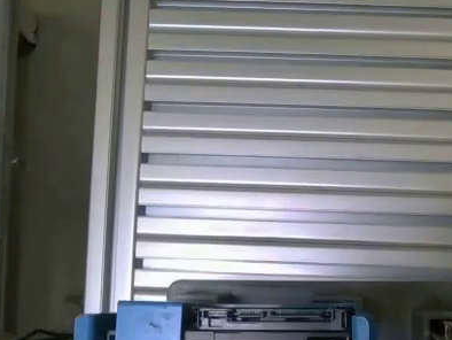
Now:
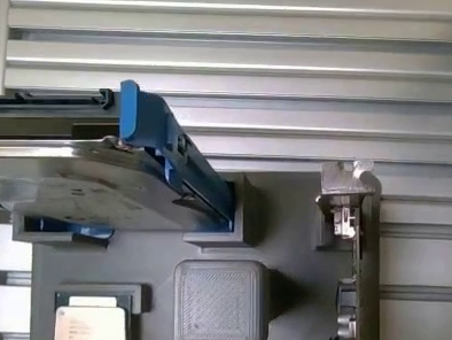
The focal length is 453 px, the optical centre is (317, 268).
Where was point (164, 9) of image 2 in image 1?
[275, 135]
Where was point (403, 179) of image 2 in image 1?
out of view
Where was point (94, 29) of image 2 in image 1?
[214, 152]
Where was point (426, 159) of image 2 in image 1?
out of view
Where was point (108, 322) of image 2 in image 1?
out of view
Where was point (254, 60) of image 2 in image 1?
[354, 180]
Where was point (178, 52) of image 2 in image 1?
[287, 173]
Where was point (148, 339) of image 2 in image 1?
out of view
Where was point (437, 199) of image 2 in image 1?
out of view
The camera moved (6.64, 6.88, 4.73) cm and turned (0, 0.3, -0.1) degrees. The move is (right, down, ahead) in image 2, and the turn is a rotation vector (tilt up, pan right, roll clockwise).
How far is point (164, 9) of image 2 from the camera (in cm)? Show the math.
In image 1: (275, 135)
Lens distortion: small
Corrected for the turn = (275, 135) rotated by (0, -0.3, 0.1) degrees = (273, 135)
Shift in y = 135 - 9 = 126 px
Pixels from centre = 135 - 268 = -133 px
Depth = (focal length * move down - pixels from centre * move ahead) / shift = (453 * 6.88 - (-133) * 4.73) / 126 = (3116.64 - (-629.09)) / 126 = 3745.73 / 126 = 29.7 cm
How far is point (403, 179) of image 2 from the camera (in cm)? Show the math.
In image 1: out of view, so can't triangulate
Depth by eye: about 28.5 cm
